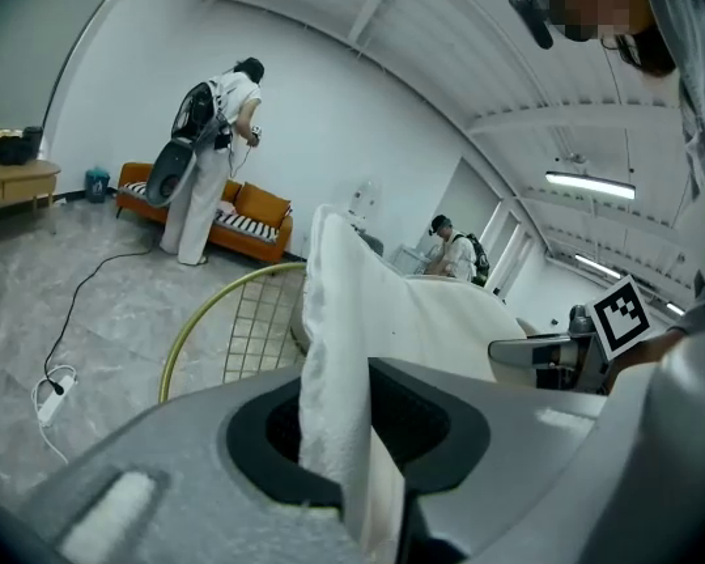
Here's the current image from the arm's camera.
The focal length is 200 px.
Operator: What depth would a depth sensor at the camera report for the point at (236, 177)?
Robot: 1.82 m.
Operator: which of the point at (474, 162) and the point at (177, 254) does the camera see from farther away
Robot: The point at (474, 162).
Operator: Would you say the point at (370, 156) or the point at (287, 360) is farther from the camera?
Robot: The point at (370, 156).
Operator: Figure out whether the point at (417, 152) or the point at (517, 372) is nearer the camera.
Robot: The point at (517, 372).
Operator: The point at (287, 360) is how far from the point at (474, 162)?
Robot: 3.63 m.
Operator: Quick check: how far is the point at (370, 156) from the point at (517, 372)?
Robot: 2.55 m.
